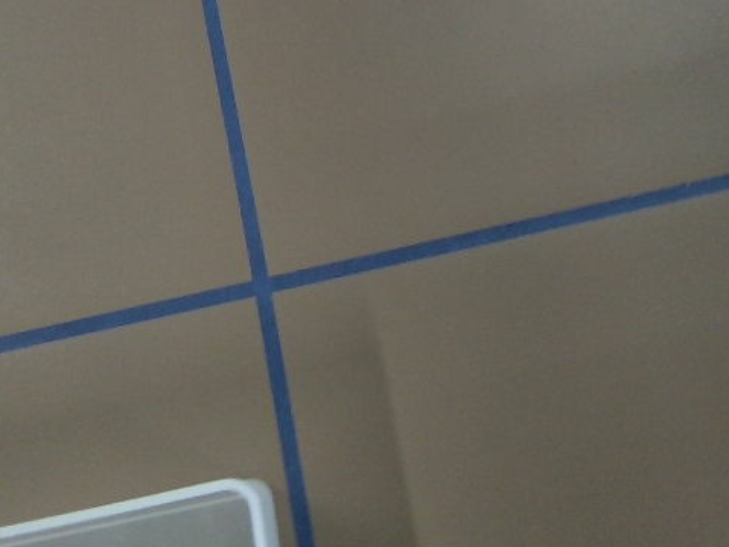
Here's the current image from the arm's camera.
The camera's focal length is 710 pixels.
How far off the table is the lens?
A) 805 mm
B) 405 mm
B
